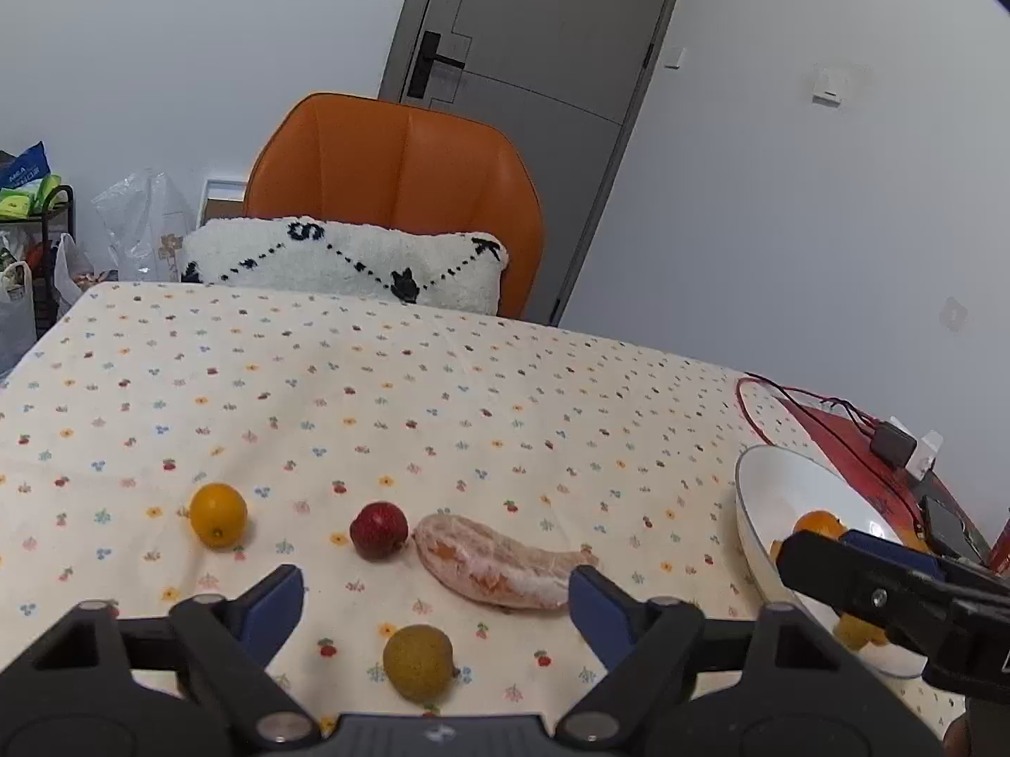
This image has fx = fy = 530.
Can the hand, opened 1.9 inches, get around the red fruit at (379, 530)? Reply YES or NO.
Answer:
YES
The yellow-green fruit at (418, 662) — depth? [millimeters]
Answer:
170 millimeters
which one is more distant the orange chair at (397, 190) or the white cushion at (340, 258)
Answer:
the orange chair
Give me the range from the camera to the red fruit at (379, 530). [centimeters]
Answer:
22 centimeters
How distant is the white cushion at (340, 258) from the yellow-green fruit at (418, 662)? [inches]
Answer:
24 inches
